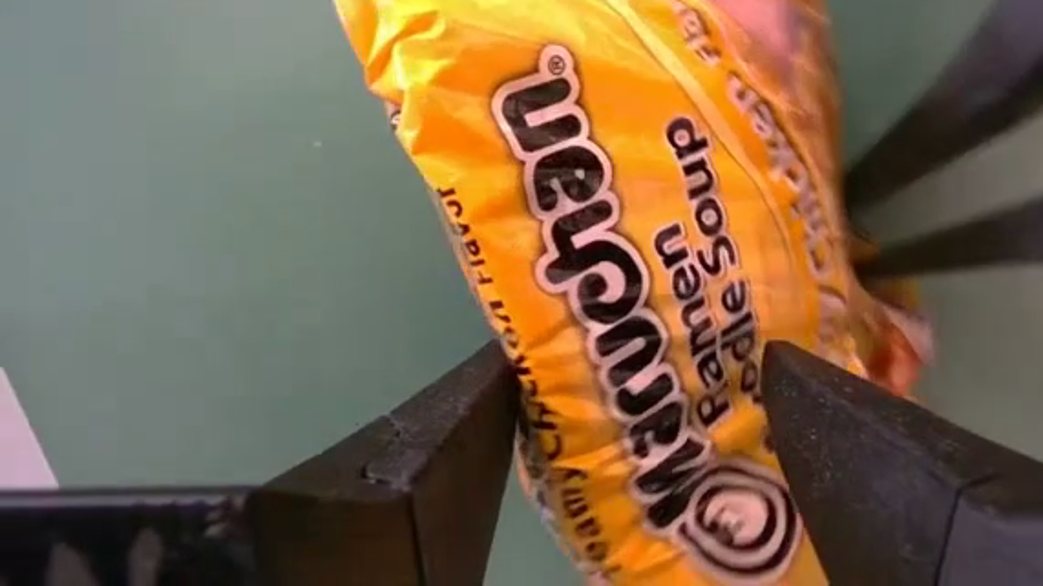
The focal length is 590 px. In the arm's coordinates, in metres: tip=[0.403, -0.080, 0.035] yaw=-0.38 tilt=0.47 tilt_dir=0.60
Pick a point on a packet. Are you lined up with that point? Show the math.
Packet: pixel (598, 64)
Spot straight below the gripper: (644, 365)
Error right in the image ≈ -0.011 m
Error up in the image ≈ 0.050 m
Image right, in the arm's axes = (cos(yaw), sin(yaw)) = (cos(-0.38), sin(-0.38)) = (0.929, -0.371)
Image up, in the arm's axes = (-sin(yaw), cos(yaw)) = (0.371, 0.929)
Move = error right · image right + error up · image up = -0.011 · (0.929, -0.371) + 0.050 · (0.371, 0.929) = (0.008, 0.051) m
Goal = tip + move = (0.403, -0.080) + (0.008, 0.051) = (0.411, -0.029) m
Distance to move = √(0.008² + 0.051²) = 0.052 m
Lined up (within 0.02 m)? 0.052 ≥ 0.02, so no
